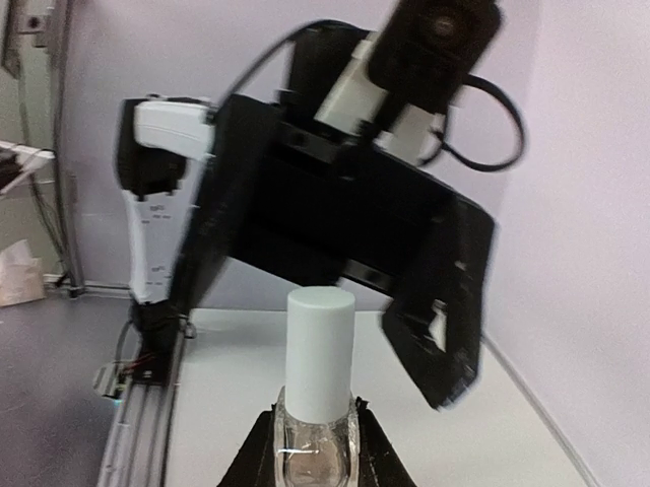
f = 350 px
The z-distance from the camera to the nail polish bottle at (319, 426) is 0.08m.
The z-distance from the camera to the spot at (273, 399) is 0.58m.
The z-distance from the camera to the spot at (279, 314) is 0.82m.
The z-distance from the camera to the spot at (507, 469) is 0.46m.
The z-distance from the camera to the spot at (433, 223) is 0.15m.
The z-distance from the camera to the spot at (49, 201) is 0.63m.
